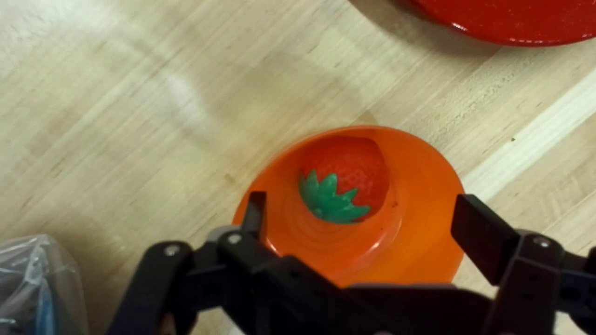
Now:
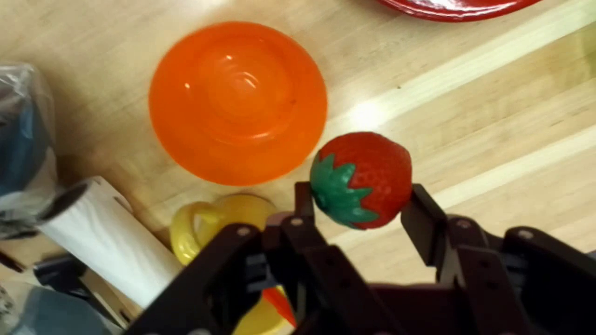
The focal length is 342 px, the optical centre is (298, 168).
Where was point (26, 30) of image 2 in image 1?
[37, 189]
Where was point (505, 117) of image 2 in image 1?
out of view
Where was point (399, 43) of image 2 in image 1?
[501, 86]
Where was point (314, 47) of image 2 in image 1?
[398, 117]
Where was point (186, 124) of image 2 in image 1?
hidden
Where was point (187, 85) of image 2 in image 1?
hidden
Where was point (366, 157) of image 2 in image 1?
moved
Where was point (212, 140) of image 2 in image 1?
hidden
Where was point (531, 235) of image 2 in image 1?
on the gripper
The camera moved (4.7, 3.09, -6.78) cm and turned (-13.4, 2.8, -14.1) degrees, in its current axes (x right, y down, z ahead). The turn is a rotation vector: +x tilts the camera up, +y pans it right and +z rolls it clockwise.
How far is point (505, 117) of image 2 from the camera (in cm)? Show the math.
Same point in image 1: out of view, so can't triangulate
Estimated depth ≈ 30.7 cm
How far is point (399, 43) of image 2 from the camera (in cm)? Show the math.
Same point in image 1: (501, 86)
Lens distortion: small
With the camera's turn undone = (501, 86) rotated by (13.4, -2.8, 14.1) degrees = (516, 54)
Disparity in x = 516 - 399 = 117 px
Pixels from centre = 516 - 298 = 218 px
Depth = (focal length * move right - pixels from centre * move ahead) / disparity = (342 * 4.7 - 218 * (-6.78)) / 117 = (1607.4 - (-1478.04)) / 117 = 3085.44 / 117 = 26.4 cm
